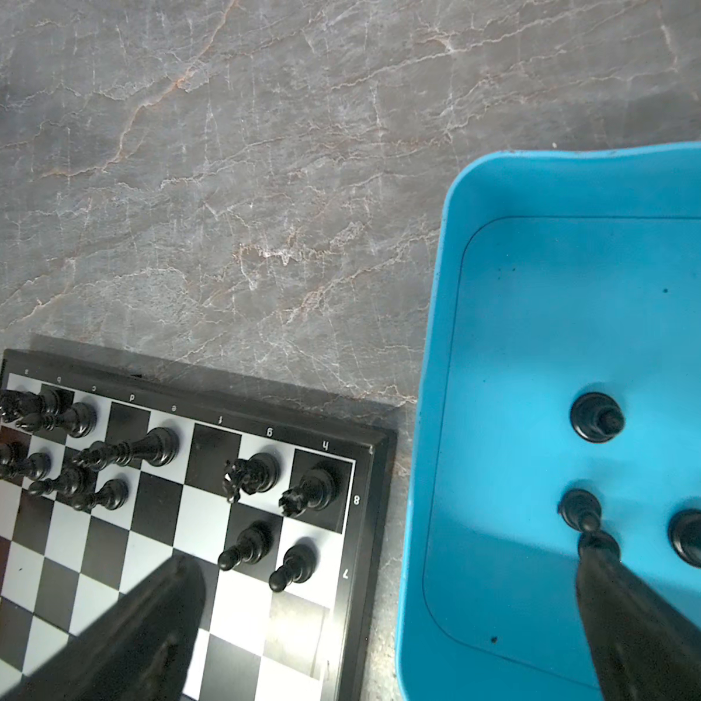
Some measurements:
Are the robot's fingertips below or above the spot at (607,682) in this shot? Above
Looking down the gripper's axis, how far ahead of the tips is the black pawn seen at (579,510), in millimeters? 52 millimeters
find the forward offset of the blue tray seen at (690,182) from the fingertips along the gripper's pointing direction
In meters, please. 0.083 meters
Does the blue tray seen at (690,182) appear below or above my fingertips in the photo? Above
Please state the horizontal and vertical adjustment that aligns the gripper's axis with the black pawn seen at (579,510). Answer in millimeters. Right: 79 millimeters and down: 39 millimeters
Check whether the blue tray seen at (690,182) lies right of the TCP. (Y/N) Y
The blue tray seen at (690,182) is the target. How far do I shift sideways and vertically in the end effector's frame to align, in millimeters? Right: 107 millimeters and up: 75 millimeters
